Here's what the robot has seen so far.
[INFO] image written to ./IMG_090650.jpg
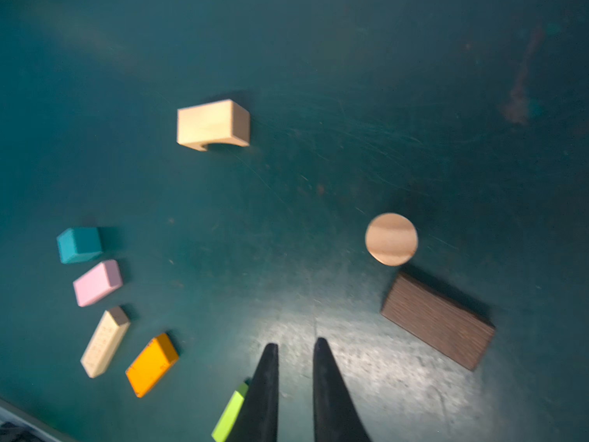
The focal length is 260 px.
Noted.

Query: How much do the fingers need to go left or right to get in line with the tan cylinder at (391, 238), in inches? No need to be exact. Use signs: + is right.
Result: 3
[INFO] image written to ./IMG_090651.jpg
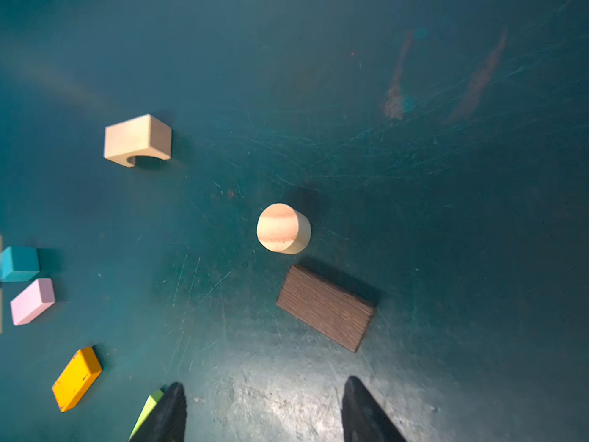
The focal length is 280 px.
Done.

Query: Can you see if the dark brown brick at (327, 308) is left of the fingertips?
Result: No
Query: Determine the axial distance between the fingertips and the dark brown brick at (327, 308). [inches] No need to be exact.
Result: 3
